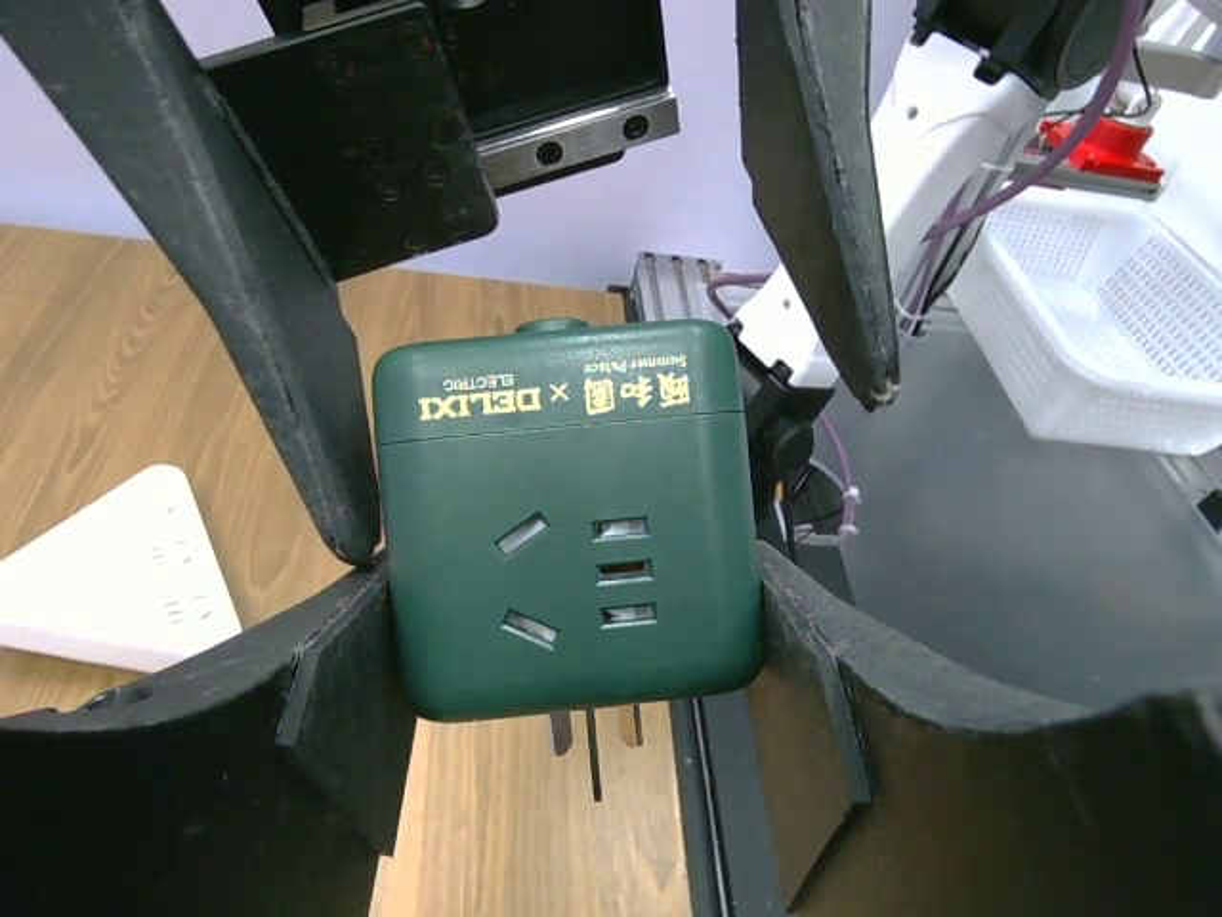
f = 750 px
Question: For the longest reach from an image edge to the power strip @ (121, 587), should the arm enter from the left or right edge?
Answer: right

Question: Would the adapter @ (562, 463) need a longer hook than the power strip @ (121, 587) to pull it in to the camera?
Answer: no

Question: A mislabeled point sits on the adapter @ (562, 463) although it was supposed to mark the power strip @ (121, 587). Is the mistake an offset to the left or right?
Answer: right

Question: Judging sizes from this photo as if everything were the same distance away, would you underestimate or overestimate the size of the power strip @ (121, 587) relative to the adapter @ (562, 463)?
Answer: underestimate

